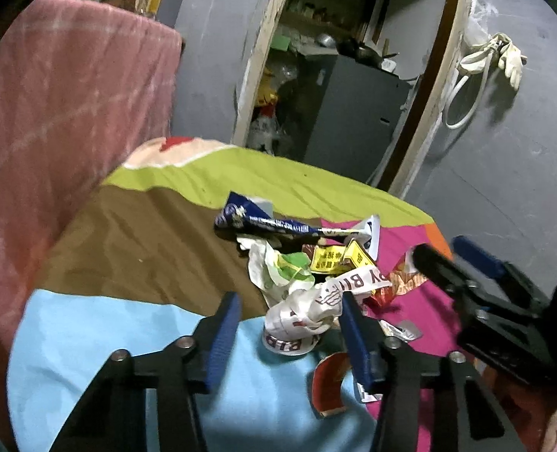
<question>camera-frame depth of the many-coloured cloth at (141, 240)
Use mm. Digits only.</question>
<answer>170</answer>
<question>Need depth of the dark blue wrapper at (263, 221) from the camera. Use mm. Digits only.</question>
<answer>189</answer>
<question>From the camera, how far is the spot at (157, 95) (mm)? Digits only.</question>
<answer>404</answer>
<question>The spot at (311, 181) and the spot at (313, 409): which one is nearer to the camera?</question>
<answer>spot at (313, 409)</answer>
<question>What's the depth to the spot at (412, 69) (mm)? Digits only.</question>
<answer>978</answer>
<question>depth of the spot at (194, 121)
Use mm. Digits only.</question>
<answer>650</answer>
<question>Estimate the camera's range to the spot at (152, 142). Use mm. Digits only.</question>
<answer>335</answer>
